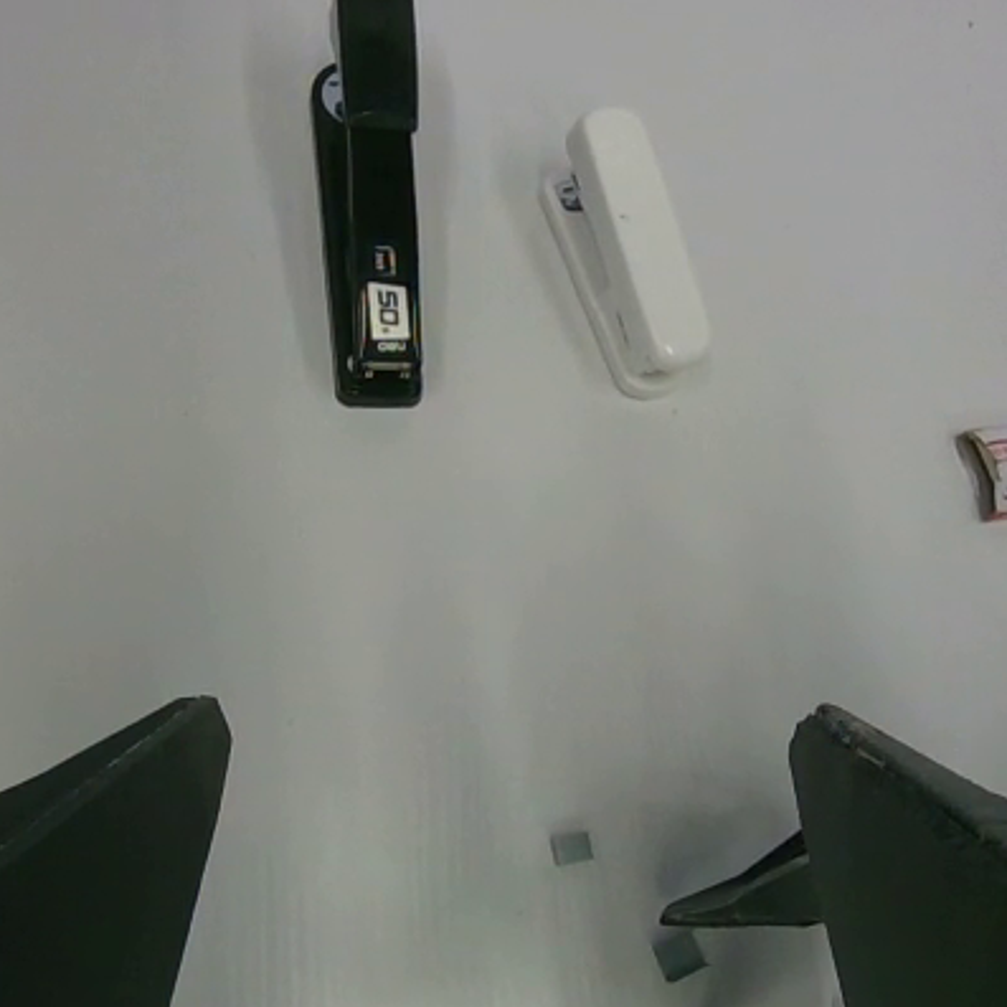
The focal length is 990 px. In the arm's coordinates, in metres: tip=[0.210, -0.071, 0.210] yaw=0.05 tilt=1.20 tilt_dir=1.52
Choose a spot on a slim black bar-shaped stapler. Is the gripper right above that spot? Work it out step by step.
Slim black bar-shaped stapler: pixel (363, 95)
Spot straight below the gripper: (367, 837)
Gap right in the image: about -0.019 m
Gap up in the image: about 0.243 m
Image right, in the arm's axes = (cos(yaw), sin(yaw)) = (cos(0.05), sin(0.05)) = (0.999, 0.050)
Image up, in the arm's axes = (-sin(yaw), cos(yaw)) = (-0.050, 0.999)
Move = gap right * image right + gap up * image up = -0.019 * (0.999, 0.050) + 0.243 * (-0.050, 0.999) = (-0.031, 0.242) m
Goal = tip + move = (0.210, -0.071) + (-0.031, 0.242) = (0.179, 0.171) m
Distance to move = sqrt((-0.031)^2 + 0.242^2) = 0.244 m
Lined up (within 0.02 m)? 0.244 >= 0.02, so no
